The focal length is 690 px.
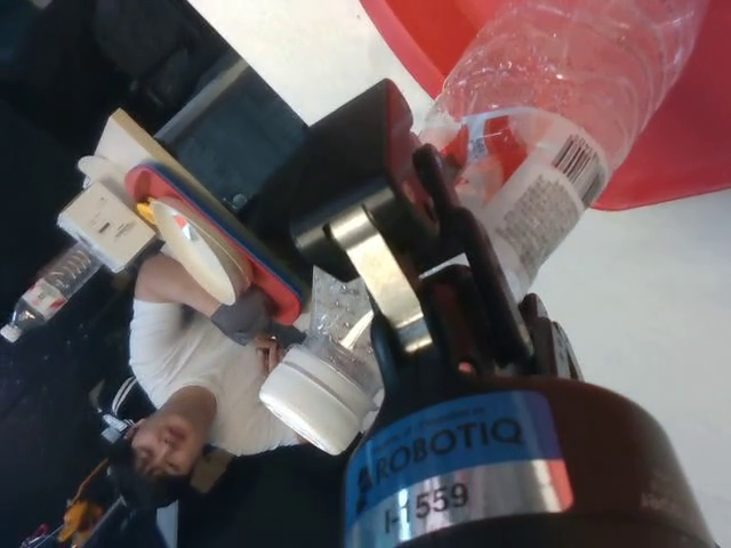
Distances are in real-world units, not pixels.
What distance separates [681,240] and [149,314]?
153.4 cm

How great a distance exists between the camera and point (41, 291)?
4.259ft

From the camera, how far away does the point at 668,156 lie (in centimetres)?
36.5

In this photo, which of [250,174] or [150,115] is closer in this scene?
[150,115]

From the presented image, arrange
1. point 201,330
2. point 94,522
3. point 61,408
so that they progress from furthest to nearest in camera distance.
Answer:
point 61,408 → point 94,522 → point 201,330

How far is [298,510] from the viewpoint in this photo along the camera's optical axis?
311.3 centimetres

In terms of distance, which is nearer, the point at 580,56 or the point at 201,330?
the point at 580,56

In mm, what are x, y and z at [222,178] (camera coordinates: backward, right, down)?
(-3034, -634, -471)

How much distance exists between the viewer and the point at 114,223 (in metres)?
1.32

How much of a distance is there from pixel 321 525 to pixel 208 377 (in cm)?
143.7

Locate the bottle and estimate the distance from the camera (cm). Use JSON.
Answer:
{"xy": [547, 126], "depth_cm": 20.2}

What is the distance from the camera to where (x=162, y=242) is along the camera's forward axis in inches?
58.59

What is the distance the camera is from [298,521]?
3.09m

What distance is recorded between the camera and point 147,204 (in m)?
1.30

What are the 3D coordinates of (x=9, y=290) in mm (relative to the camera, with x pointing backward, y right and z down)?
(-1411, -720, 8)

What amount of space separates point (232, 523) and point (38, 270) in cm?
216.3

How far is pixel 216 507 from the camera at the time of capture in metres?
3.35

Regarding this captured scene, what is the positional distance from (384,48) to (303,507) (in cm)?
291.3
